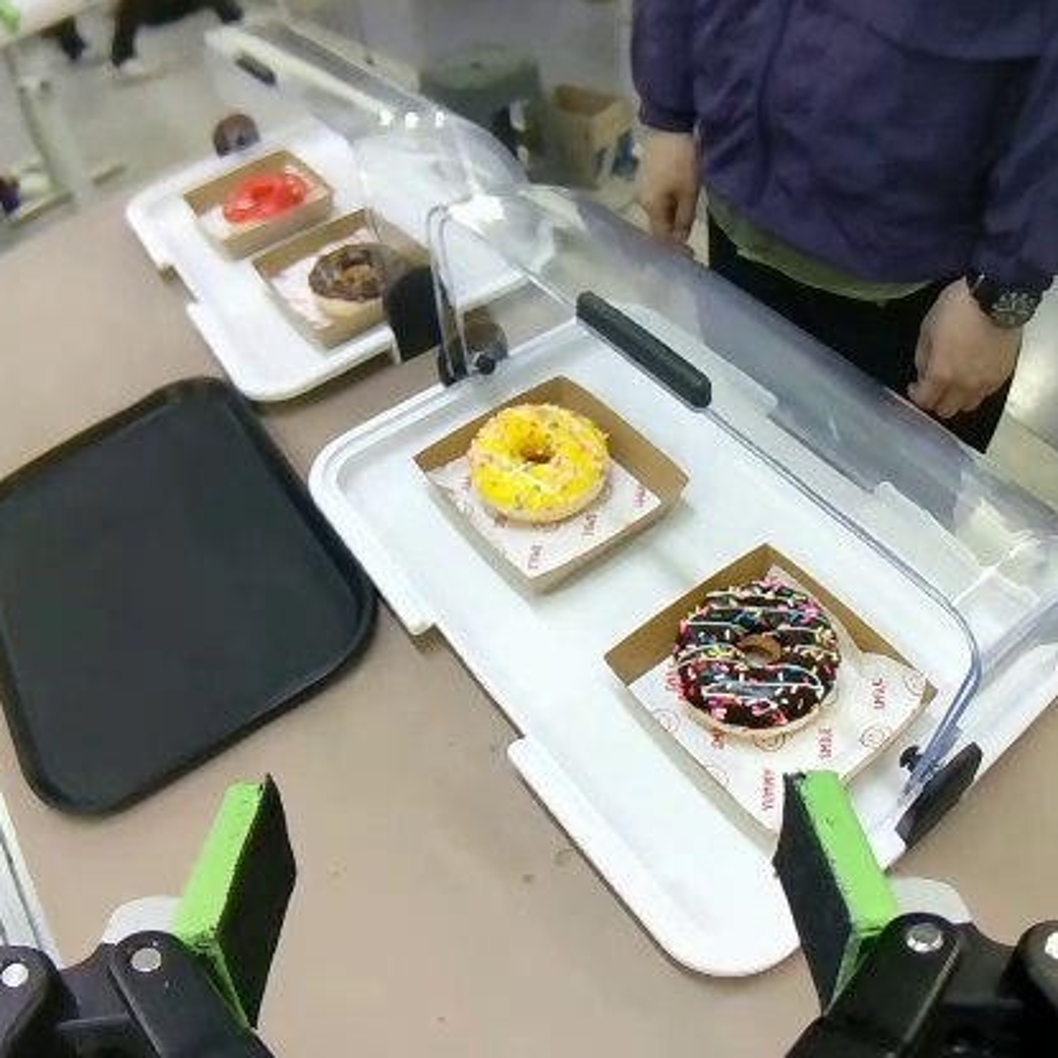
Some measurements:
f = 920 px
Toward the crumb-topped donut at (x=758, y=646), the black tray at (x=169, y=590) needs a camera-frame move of 0.386 metres to the right, 0.018 metres down and 0.099 metres back.
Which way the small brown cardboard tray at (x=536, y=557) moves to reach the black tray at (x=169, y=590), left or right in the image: left.
